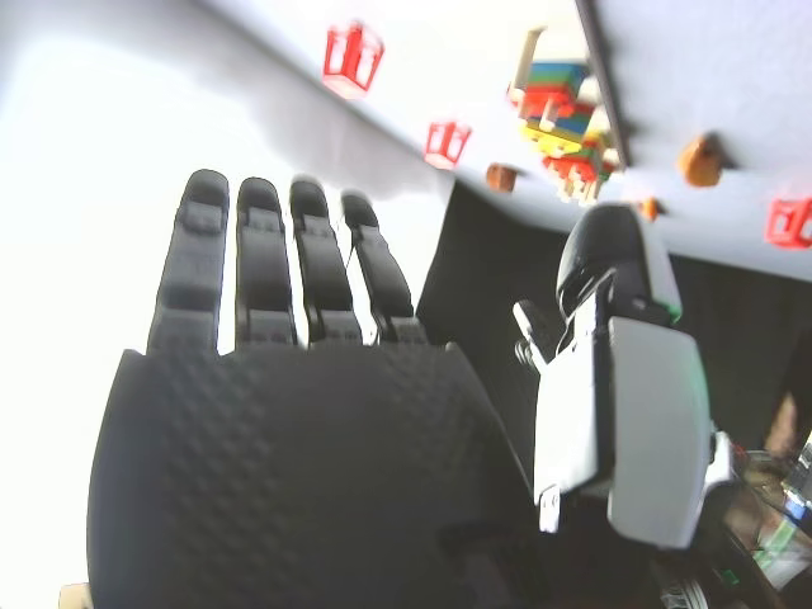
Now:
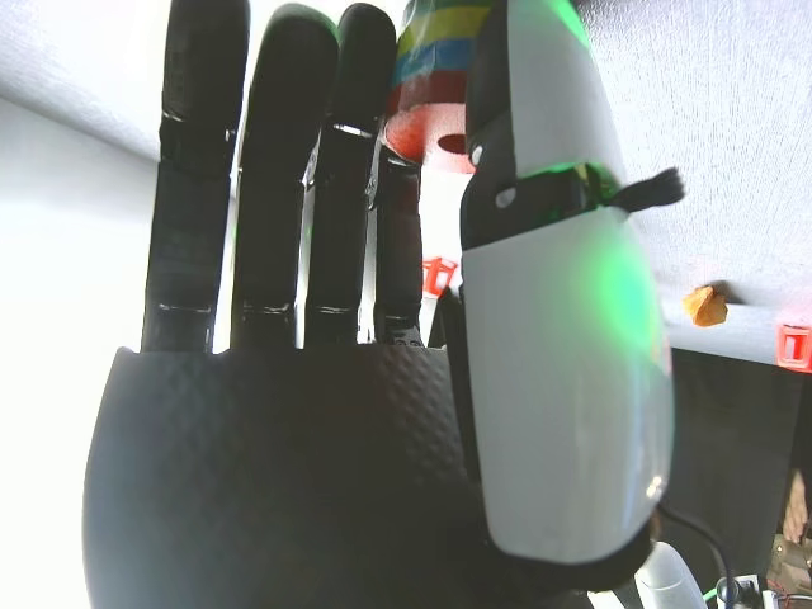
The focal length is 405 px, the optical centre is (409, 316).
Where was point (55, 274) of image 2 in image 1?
[108, 113]
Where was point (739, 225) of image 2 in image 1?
[720, 44]
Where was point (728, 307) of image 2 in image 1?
[722, 172]
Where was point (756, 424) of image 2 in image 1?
[756, 346]
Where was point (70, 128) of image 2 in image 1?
out of view
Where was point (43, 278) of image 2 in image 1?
[98, 115]
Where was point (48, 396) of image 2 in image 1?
[105, 226]
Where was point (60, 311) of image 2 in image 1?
[113, 149]
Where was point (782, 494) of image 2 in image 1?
[771, 411]
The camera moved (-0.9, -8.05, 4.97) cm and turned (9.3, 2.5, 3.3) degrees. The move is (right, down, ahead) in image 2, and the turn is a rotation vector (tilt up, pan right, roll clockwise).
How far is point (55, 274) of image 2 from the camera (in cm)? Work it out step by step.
Same point in image 1: (108, 113)
Lens distortion: too large to triangulate
Depth by eye ≈ 33.2 cm
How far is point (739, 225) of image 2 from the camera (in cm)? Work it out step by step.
Same point in image 1: (720, 44)
Lens distortion: too large to triangulate
Depth by eye ≈ 19.9 cm
